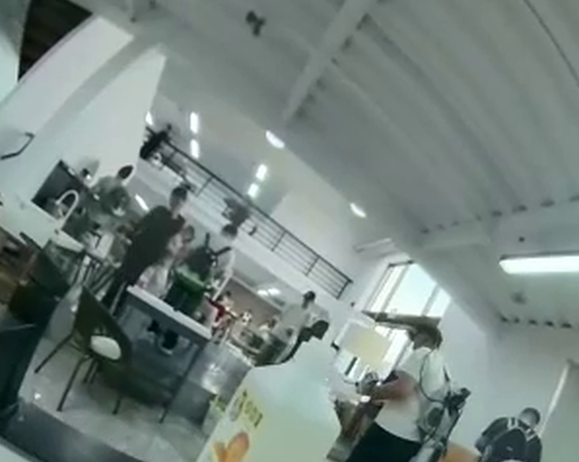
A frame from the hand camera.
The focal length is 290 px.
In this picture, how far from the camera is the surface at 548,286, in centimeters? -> Approximately 238.2 cm.
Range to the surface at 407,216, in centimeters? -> It's 327.7 cm away.
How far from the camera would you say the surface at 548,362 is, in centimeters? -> About 250.4 cm.
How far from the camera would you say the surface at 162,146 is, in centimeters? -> Around 682.5 cm.
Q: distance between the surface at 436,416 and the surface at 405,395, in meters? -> 0.234 m or so.
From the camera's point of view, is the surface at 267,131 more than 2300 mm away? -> Yes
